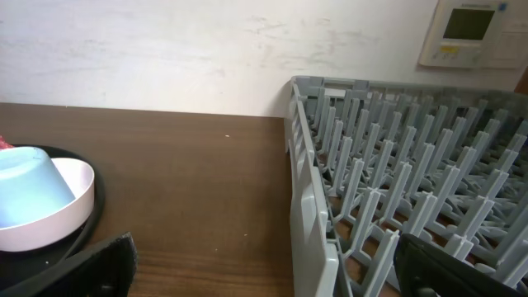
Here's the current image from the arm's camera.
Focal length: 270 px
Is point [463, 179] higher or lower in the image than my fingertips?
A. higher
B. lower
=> A
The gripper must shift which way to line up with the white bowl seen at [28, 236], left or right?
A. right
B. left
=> B
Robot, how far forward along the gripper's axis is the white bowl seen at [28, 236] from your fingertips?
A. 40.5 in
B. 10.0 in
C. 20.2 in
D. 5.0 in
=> D
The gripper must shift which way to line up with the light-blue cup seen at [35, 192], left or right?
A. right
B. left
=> B
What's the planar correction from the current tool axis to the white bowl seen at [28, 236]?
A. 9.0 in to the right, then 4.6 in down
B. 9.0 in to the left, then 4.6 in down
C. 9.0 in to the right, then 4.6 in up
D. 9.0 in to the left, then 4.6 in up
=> B
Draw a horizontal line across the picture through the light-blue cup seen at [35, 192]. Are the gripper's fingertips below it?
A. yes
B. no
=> A
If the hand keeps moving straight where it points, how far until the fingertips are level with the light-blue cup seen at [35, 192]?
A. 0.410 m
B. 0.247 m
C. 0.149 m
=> C
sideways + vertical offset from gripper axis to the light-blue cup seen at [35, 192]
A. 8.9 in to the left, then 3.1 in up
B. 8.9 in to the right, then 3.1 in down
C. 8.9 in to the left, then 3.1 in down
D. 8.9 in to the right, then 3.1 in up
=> C
